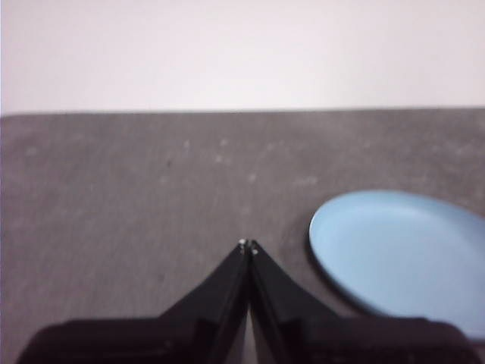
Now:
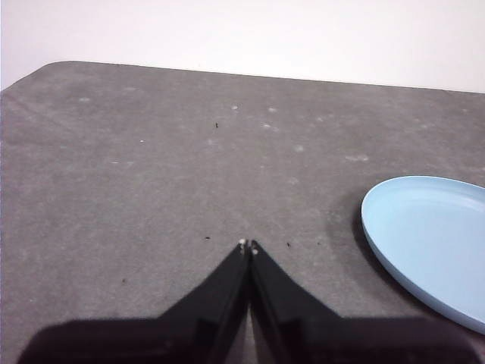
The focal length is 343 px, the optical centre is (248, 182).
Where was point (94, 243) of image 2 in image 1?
[42, 300]
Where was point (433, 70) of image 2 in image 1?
[371, 92]
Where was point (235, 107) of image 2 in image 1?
[187, 144]
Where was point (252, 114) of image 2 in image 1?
[204, 149]
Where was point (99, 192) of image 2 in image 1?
[47, 246]
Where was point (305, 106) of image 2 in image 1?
[256, 136]
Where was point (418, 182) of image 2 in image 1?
[362, 198]
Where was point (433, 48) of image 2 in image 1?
[368, 72]
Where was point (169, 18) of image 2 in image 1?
[115, 65]
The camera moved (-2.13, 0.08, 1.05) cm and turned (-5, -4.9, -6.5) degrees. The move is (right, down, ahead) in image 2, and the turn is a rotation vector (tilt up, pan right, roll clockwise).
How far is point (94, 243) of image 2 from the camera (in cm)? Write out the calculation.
In image 1: (42, 300)
Lens distortion: small
Corrected for the turn = (42, 300) rotated by (5, 4.9, 6.5) degrees = (75, 242)
Shift in x = 75 - 94 = -19 px
Pixels from centre = 75 - 248 = -173 px
Depth = (focal length × move right - pixels from centre × move ahead) / shift = (343 × (-2.13) - (-173) × 1.05) / (-19) = (-730.59 - (-181.65)) / (-19) = -548.94 / (-19) = 28.9 cm
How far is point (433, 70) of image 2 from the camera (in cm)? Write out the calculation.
In image 1: (371, 92)
Lens distortion: small
Corrected for the turn = (371, 92) rotated by (5, 4.9, 6.5) degrees = (421, 73)
Shift in x = 421 - 433 = -12 px
Pixels from centre = 421 - 248 = 173 px
Depth = (focal length × move right - pixels from centre × move ahead) / shift = (343 × (-2.13) - 173 × 1.05) / (-12) = (-730.59 - 181.65) / (-12) = -912.24 / (-12) = 76.0 cm
